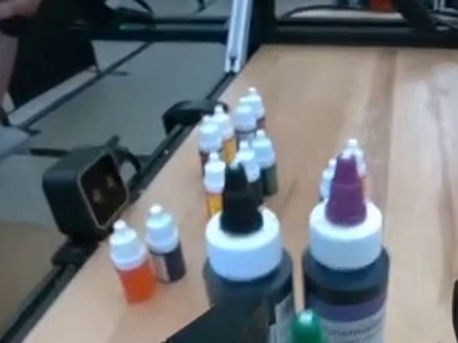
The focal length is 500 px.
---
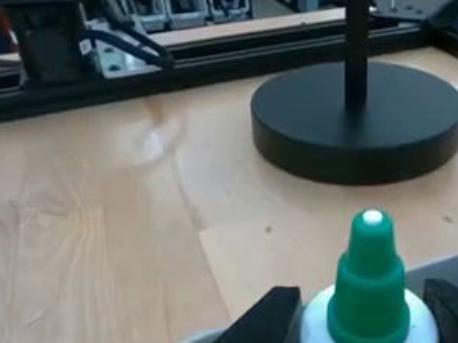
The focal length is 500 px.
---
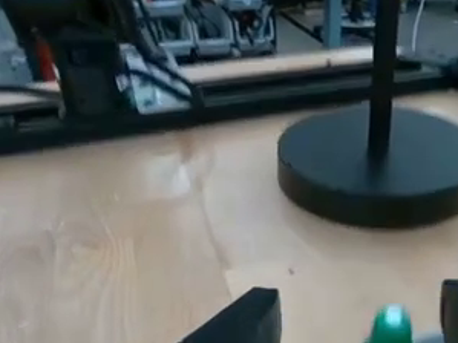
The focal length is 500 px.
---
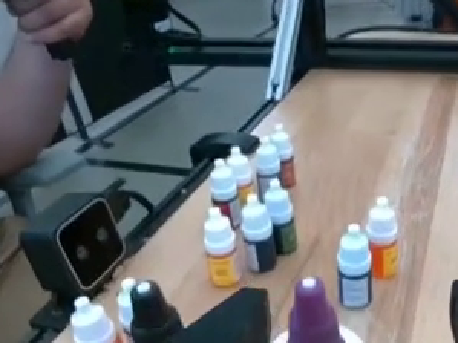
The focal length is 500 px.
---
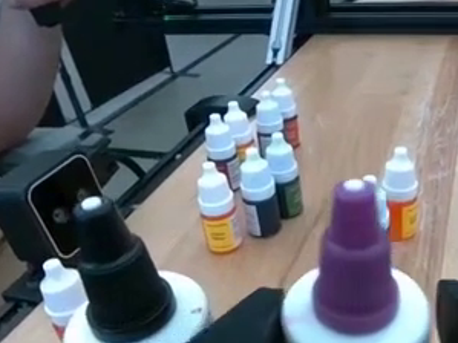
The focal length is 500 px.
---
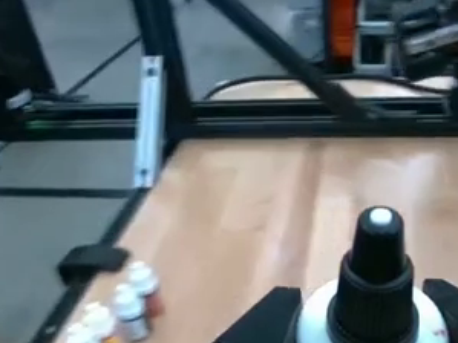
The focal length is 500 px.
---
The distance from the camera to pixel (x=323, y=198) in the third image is 31.7 centimeters.
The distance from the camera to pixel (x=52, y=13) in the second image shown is 41.9 centimeters.
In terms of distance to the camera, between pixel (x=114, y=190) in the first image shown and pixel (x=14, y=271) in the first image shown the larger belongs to pixel (x=14, y=271) in the first image shown.
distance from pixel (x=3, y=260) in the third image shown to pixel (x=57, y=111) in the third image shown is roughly 19.0 centimeters
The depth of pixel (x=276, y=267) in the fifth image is 24.4 centimeters.
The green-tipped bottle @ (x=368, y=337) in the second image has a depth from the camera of 7.7 centimeters.
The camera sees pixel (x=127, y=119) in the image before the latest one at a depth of 269.5 centimeters.
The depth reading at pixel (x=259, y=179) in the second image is 32.1 centimeters.
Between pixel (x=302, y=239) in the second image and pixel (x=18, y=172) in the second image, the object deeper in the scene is pixel (x=18, y=172) in the second image.
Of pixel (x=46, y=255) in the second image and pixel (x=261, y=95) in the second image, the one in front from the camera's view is pixel (x=46, y=255) in the second image.
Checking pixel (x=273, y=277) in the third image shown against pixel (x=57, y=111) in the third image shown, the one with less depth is pixel (x=273, y=277) in the third image shown.
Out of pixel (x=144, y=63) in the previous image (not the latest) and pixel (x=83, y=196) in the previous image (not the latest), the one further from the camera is pixel (x=144, y=63) in the previous image (not the latest).
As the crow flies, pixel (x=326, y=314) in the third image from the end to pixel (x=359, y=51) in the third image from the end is 55.4 centimeters.
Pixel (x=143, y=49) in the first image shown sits 351.9 centimeters from the camera.
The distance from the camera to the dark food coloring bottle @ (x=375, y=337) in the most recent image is 7.4 centimeters.
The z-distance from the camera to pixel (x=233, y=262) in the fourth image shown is 28.8 centimeters.
